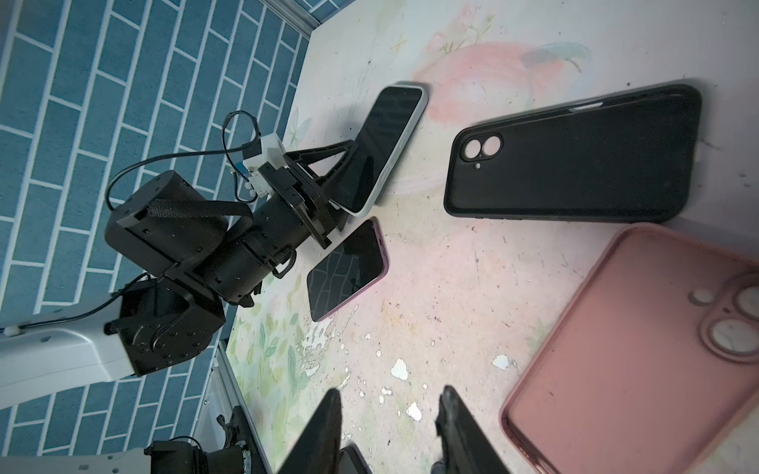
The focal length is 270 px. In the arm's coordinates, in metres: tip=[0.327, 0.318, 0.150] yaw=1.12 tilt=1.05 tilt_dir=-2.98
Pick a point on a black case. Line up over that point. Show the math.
Black case: pixel (589, 160)
Spot straight below the gripper: (520, 372)
Error right in the image ~ 0.065 m
Error up in the image ~ 0.125 m
Image right, in the arm's axes = (cos(yaw), sin(yaw)) = (cos(1.12), sin(1.12)) = (0.436, 0.900)
Image up, in the arm's axes = (-sin(yaw), cos(yaw)) = (-0.900, 0.436)
Move = error right * image right + error up * image up = 0.065 * (0.436, 0.900) + 0.125 * (-0.900, 0.436) = (-0.084, 0.113) m
New position = tip + move = (0.327, 0.318) + (-0.084, 0.113) = (0.243, 0.431) m
Length of the move = sqrt((-0.084)**2 + 0.113**2) = 0.141 m
Lined up already (within 0.02 m)? 0.141 >= 0.02, so no
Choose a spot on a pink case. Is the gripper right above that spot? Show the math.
Pink case: pixel (628, 395)
Spot straight below the gripper: (520, 372)
Error right in the image ~ 0.054 m
Error up in the image ~ -0.008 m
Image right, in the arm's axes = (cos(yaw), sin(yaw)) = (cos(1.12), sin(1.12)) = (0.436, 0.900)
Image up, in the arm's axes = (-sin(yaw), cos(yaw)) = (-0.900, 0.436)
Move = error right * image right + error up * image up = 0.054 * (0.436, 0.900) + (-0.008) * (-0.900, 0.436) = (0.031, 0.045) m
New position = tip + move = (0.327, 0.318) + (0.031, 0.045) = (0.358, 0.363) m
Length of the move = sqrt(0.031**2 + 0.045**2) = 0.055 m
Lined up (within 0.02 m)? 0.055 >= 0.02, so no
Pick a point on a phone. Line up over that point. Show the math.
Phone: pixel (354, 265)
Spot straight below the gripper: (520, 372)
Error right in the image ~ -0.174 m
Error up in the image ~ 0.101 m
Image right, in the arm's axes = (cos(yaw), sin(yaw)) = (cos(1.12), sin(1.12)) = (0.436, 0.900)
Image up, in the arm's axes = (-sin(yaw), cos(yaw)) = (-0.900, 0.436)
Move = error right * image right + error up * image up = -0.174 * (0.436, 0.900) + 0.101 * (-0.900, 0.436) = (-0.167, -0.113) m
New position = tip + move = (0.327, 0.318) + (-0.167, -0.113) = (0.160, 0.205) m
Length of the move = sqrt((-0.167)**2 + (-0.113)**2) = 0.202 m
Lined up already (within 0.02 m)? 0.202 >= 0.02, so no
